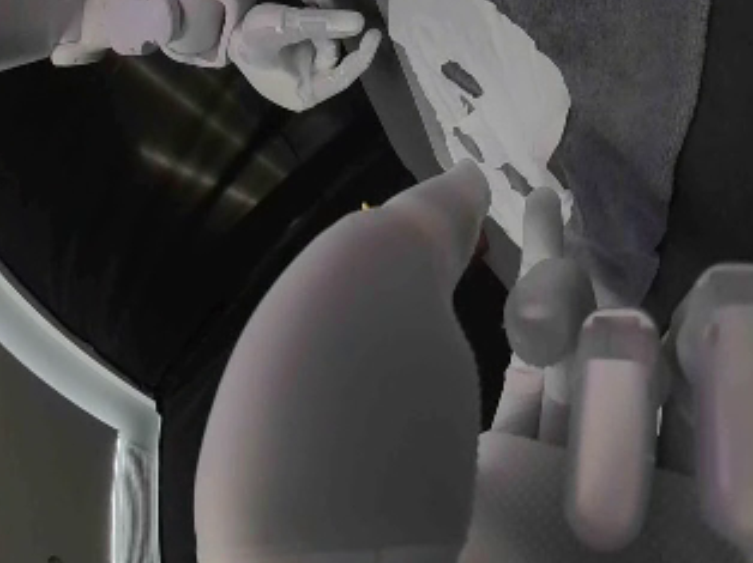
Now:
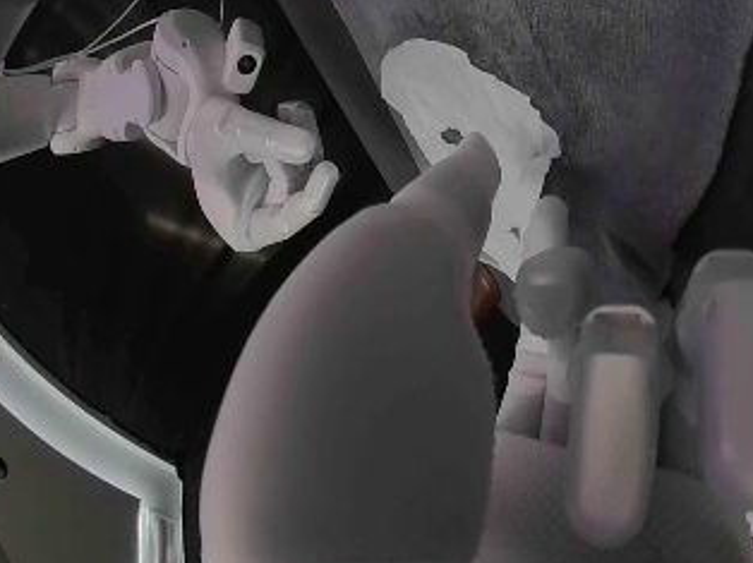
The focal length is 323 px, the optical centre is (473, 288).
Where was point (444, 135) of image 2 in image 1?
[445, 68]
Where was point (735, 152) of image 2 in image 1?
[704, 65]
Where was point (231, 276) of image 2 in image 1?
[220, 215]
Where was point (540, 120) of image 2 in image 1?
[535, 50]
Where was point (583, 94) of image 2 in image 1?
[572, 16]
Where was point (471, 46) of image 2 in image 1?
out of view
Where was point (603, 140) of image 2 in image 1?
[588, 60]
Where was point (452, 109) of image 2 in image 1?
[453, 41]
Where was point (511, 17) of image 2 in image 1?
out of view
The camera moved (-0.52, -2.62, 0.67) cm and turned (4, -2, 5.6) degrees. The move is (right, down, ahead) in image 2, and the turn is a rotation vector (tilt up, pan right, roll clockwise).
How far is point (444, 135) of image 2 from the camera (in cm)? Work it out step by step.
In image 1: (445, 68)
Lens distortion: too large to triangulate
Depth by eye ≈ 22.8 cm
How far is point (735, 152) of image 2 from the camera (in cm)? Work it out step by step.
In image 1: (704, 65)
Lens distortion: too large to triangulate
Depth by eye ≈ 7.0 cm
